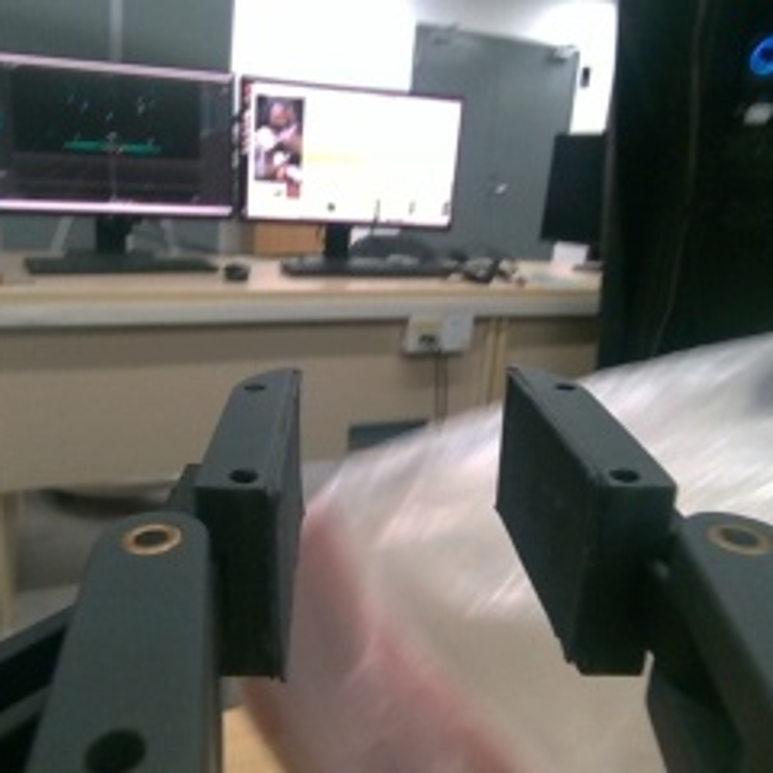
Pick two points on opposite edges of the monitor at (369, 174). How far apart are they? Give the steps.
Real size ≈ 57.5 cm
Endpoints: (244, 162), (453, 182)
Size in the image = √((453 − 244)² + (182 − 162)²) = 210 px
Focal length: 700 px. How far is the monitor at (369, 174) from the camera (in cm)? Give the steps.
Distance from the camera = focal length × real size / size in the image = 700 × 57.5 / 210 = 191.7 cm
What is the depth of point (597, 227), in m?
2.12
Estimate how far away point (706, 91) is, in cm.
131.3
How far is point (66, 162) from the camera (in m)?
1.64
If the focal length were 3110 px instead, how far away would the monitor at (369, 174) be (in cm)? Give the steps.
Distance from the camera = focal length × real size / size in the image = 3110 × 57.5 / 210 = 851.5 cm
